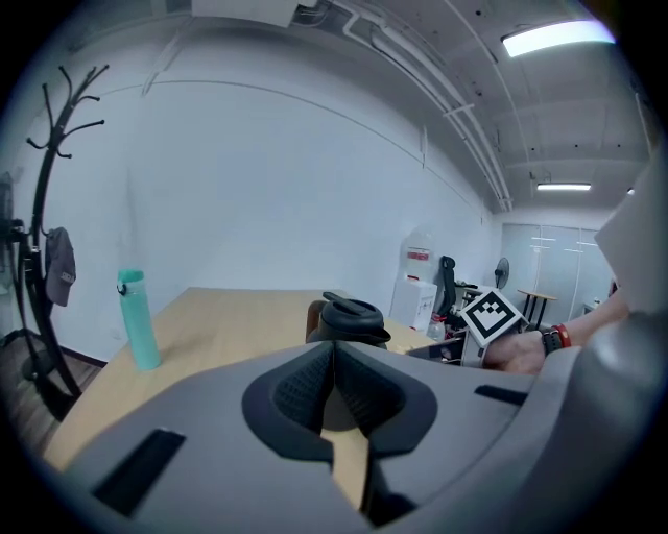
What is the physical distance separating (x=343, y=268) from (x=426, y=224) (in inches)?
37.29

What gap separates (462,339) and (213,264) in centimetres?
113.8

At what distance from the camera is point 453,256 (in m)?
2.087

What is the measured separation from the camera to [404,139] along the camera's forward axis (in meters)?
1.403

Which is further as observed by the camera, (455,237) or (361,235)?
(455,237)

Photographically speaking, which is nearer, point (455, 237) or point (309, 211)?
point (309, 211)

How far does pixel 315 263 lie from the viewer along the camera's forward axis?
1.138 metres

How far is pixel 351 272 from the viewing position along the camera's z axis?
1.289 metres

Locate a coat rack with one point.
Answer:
(40, 191)

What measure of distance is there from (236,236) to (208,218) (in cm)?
20.6

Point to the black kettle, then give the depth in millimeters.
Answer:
[351,319], 224 millimeters

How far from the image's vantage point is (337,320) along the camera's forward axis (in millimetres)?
227

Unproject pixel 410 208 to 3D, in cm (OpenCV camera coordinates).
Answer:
(80.9, -59.5, 153.1)

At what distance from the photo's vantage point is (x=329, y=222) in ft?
3.754

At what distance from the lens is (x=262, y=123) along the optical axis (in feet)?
2.678

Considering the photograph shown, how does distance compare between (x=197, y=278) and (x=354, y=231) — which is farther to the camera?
(x=354, y=231)

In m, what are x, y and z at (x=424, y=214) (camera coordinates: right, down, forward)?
(1.042, -0.579, 1.648)

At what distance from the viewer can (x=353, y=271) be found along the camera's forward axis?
1.297 metres

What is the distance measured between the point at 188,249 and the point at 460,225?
3262 mm
